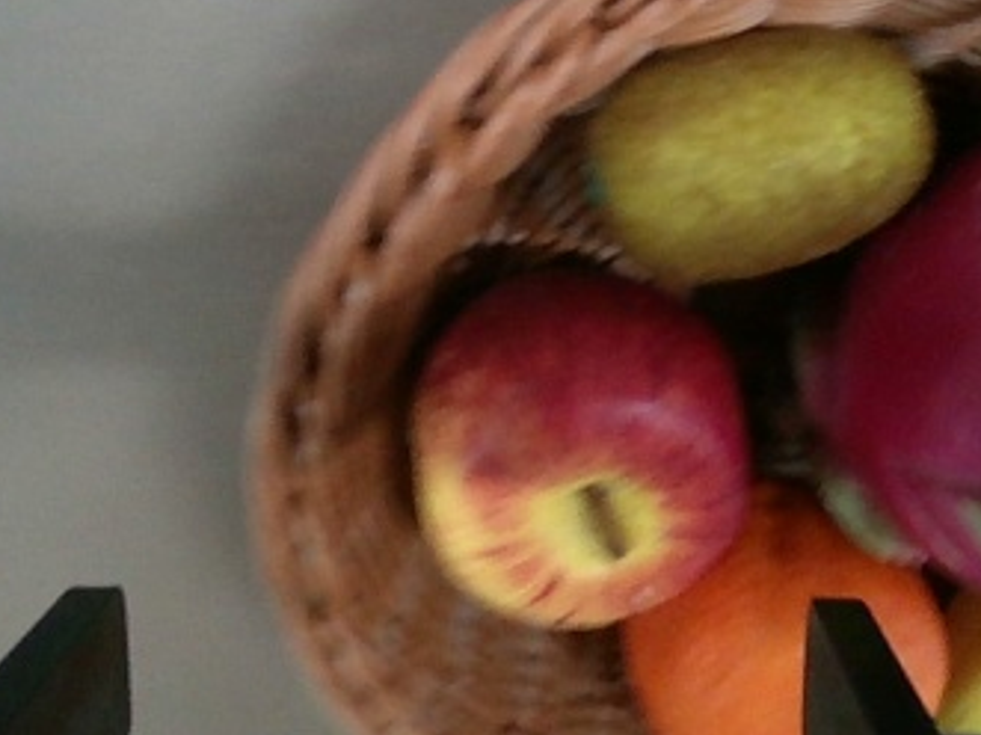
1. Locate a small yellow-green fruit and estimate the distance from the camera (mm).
(760, 149), 206 mm
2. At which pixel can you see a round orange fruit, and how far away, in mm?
(769, 668), 242 mm
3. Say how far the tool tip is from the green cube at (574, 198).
I can't find the green cube in this picture.
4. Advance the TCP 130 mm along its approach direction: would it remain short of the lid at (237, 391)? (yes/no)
I don't see the lid anywhere in the frame.
